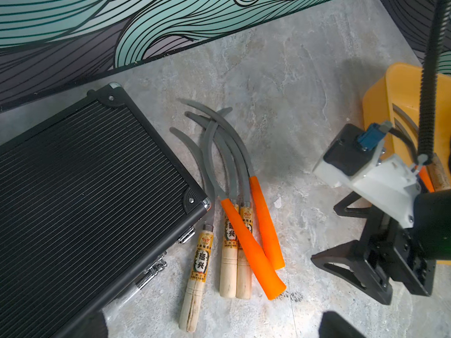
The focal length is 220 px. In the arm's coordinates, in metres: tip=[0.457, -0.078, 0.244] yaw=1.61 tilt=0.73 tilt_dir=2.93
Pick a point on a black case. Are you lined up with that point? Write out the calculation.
Black case: at (39, 216)
Where the gripper would land if it went straight down: (177, 271)
Error right in the image ≈ -0.156 m
Error up in the image ≈ 0.062 m
Image right, in the arm's axes = (cos(yaw), sin(yaw)) = (cos(1.61), sin(1.61)) = (-0.039, 0.999)
Image up, in the arm's axes = (-sin(yaw), cos(yaw)) = (-0.999, -0.039)
Move = error right × image right + error up × image up = -0.156 × (-0.039, 0.999) + 0.062 × (-0.999, -0.039) = (-0.056, -0.158) m
Target = tip + move = (0.457, -0.078) + (-0.056, -0.158) = (0.401, -0.236) m
Length of the move = √((-0.056)² + (-0.158)²) = 0.168 m
Lined up (within 0.02 m)? 0.168 ≥ 0.02, so no
